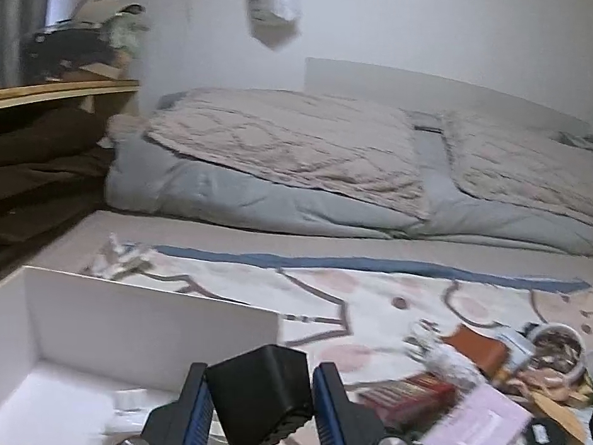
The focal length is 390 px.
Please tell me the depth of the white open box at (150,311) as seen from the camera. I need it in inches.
Somewhere near 13.3 inches.

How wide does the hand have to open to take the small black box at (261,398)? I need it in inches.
Something like 1.1 inches.

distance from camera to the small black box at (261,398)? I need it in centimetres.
It's 10.3 centimetres away.

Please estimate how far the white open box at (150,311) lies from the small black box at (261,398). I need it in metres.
Roughly 0.255 metres.

